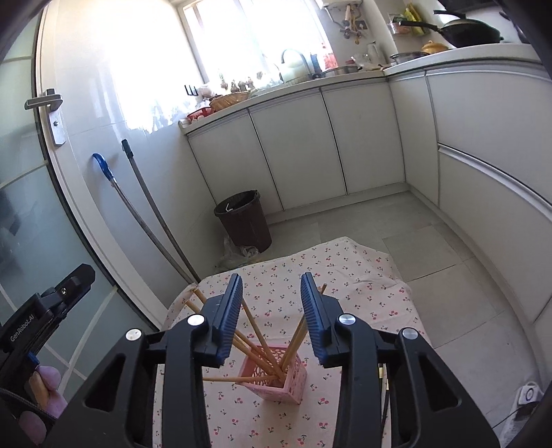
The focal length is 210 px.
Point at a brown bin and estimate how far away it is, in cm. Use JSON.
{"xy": [240, 213], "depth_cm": 100.3}
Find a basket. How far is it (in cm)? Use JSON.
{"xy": [225, 101], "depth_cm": 106.6}
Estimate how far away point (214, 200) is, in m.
1.290
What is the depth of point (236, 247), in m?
1.128
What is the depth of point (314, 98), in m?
0.937
